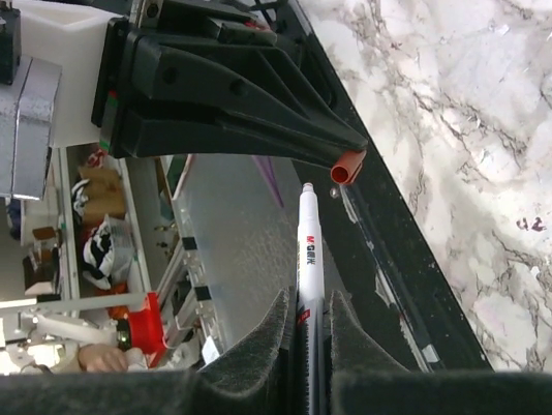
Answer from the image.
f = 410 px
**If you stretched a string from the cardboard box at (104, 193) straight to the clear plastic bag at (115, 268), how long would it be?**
Best guess: 47.4 cm.

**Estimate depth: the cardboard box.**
It's roughly 224.5 cm from the lens.

